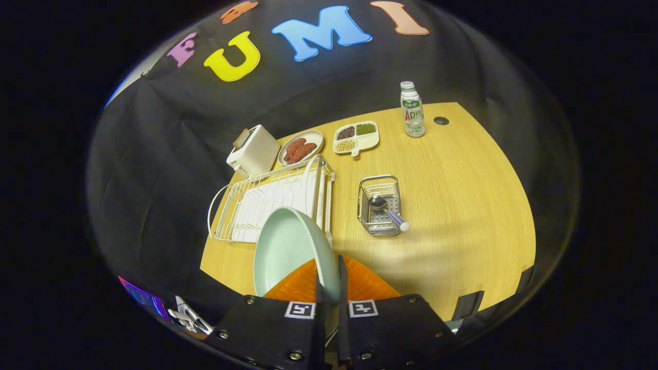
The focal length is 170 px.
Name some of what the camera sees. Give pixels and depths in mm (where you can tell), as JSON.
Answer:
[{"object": "white dish rack", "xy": [272, 200], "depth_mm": 510}, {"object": "pale green plate", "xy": [288, 252], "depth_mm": 204}, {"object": "wire basket", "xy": [379, 216]}]

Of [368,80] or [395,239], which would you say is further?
[368,80]

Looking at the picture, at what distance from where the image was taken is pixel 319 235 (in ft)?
0.432

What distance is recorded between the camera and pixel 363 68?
49.4 cm

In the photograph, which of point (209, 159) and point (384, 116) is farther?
point (209, 159)

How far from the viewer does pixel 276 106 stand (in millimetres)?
675

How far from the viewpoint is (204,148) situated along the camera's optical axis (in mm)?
814

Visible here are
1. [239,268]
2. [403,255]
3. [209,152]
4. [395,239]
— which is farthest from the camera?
[209,152]

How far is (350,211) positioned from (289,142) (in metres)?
0.452

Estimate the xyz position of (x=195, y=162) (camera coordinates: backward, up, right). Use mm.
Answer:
(-759, 210, -850)

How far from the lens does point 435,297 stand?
0.203m

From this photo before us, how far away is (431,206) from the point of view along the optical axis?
307mm

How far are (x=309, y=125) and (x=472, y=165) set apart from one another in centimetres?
73.3

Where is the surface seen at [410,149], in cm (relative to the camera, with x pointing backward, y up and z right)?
(-40.8, 13.0, 20.6)

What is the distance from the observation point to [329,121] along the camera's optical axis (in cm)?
75.8

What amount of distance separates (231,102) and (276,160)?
1.550 feet

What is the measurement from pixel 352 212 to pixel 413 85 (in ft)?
1.281

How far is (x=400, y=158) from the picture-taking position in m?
0.406
